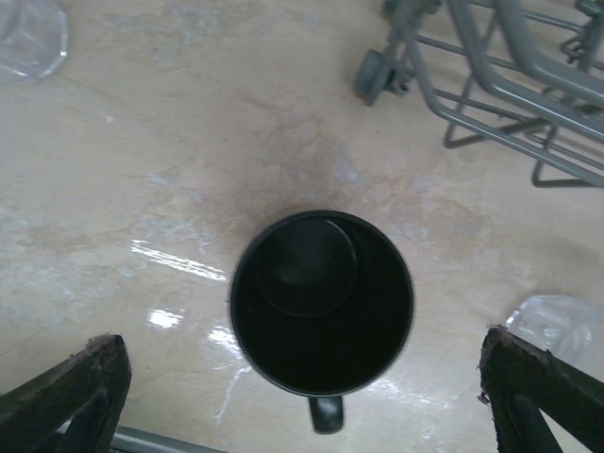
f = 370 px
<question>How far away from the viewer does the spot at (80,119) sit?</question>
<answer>~236 mm</answer>
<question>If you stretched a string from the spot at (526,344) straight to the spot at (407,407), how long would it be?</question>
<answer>~216 mm</answer>
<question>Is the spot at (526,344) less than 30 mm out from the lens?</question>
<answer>no</answer>
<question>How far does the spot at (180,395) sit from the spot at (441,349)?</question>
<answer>~187 mm</answer>
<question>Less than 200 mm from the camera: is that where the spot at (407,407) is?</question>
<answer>no</answer>
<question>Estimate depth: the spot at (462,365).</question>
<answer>~264 mm</answer>
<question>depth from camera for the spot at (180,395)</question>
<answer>~254 mm</answer>
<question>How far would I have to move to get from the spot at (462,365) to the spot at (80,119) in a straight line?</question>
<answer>~313 mm</answer>
